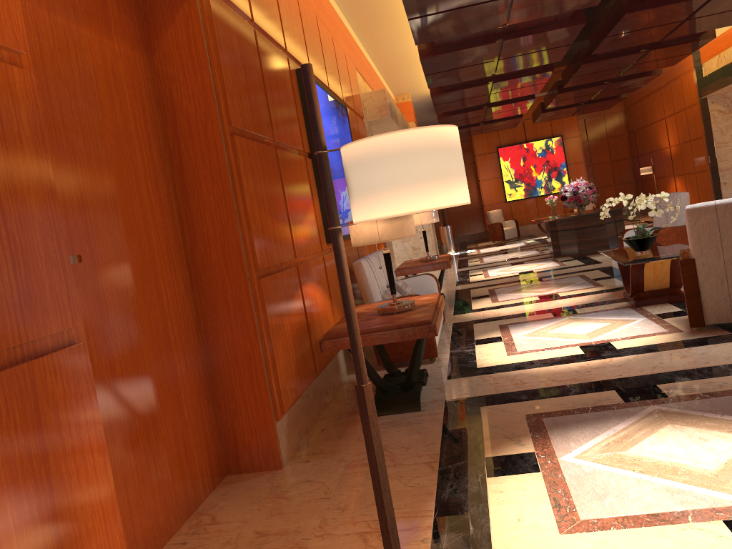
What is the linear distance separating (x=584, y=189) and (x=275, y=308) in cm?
926

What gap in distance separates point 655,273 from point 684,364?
217 centimetres

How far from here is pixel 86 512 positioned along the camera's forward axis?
5.73 feet

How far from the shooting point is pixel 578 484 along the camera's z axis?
2672 mm

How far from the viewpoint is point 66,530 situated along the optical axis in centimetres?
166

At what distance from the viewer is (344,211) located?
598 centimetres

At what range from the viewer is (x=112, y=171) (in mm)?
2873

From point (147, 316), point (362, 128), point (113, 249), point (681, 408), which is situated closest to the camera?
point (113, 249)

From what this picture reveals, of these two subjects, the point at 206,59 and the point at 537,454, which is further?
the point at 206,59

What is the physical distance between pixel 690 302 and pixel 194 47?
3895 millimetres

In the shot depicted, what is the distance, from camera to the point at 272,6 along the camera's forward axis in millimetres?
4776

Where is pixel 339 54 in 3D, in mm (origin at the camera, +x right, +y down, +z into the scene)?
(-321, -2331, 7593)

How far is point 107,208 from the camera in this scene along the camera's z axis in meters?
2.78

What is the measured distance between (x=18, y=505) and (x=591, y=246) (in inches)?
428

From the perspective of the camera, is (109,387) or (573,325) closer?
(109,387)

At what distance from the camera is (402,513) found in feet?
8.82

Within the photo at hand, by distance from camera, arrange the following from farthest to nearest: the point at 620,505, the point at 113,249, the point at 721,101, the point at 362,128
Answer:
the point at 721,101 → the point at 362,128 → the point at 113,249 → the point at 620,505

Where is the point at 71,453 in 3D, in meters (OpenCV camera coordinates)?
(-0.80, 0.56, 1.72)

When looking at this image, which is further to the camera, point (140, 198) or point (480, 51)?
point (480, 51)

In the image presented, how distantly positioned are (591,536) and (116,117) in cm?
267

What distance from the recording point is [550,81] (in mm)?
17200

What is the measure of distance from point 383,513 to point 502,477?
4.61 ft

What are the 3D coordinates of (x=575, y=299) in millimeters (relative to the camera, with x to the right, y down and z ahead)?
(2334, 564, 7047)
